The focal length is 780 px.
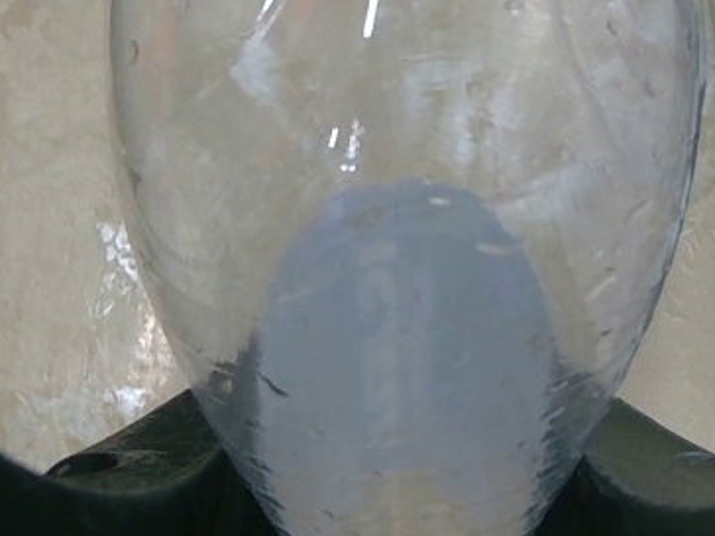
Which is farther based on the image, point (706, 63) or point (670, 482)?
point (706, 63)

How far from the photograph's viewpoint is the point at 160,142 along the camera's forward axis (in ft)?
0.779

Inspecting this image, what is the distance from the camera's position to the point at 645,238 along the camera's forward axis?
23.7 centimetres

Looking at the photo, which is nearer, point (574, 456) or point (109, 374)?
point (574, 456)

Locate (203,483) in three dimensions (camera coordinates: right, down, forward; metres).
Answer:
(-0.013, 0.019, 0.068)

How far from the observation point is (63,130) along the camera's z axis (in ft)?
0.802

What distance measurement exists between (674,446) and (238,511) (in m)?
0.045

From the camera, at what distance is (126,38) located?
24.1cm

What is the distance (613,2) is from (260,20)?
113mm

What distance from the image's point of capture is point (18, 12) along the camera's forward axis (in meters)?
0.244

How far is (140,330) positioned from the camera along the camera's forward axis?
24.5 centimetres

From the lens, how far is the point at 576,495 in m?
0.070

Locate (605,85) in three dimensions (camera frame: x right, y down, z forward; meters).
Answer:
(0.079, -0.058, 0.238)

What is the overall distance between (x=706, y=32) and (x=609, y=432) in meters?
0.198

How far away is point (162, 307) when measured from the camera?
243 millimetres

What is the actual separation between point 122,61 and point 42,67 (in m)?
0.026

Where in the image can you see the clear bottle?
(415, 138)

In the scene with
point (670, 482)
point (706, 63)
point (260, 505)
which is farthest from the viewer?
point (706, 63)
